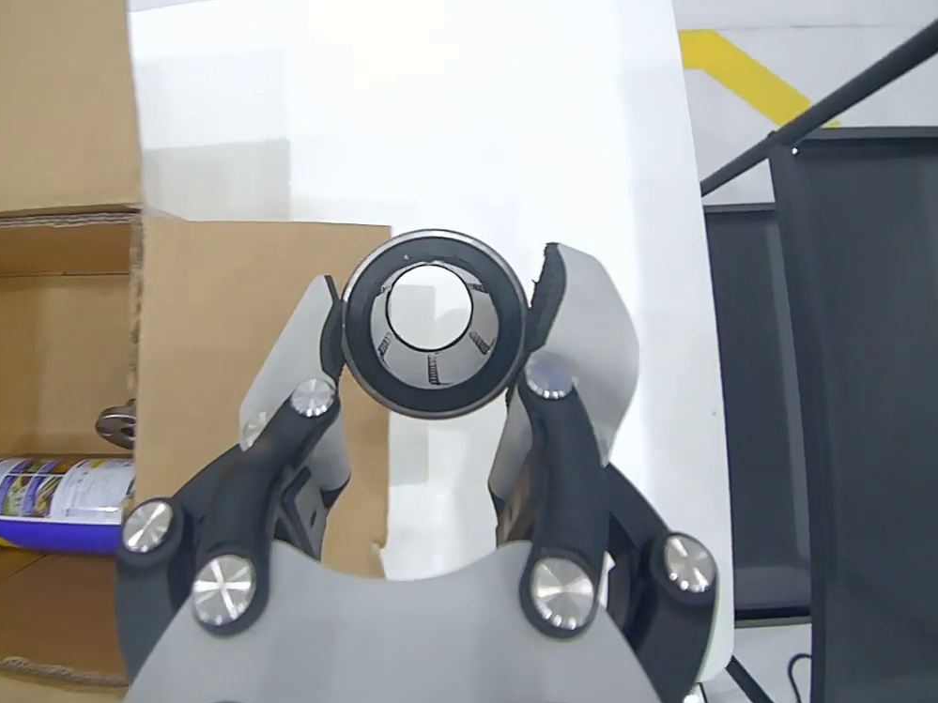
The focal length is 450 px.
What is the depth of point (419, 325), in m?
0.360
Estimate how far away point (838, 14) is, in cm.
98.2
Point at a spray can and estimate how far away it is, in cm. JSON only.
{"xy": [35, 504], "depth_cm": 30.1}
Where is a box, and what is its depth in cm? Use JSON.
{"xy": [5, 294], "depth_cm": 38.4}
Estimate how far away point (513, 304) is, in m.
0.109
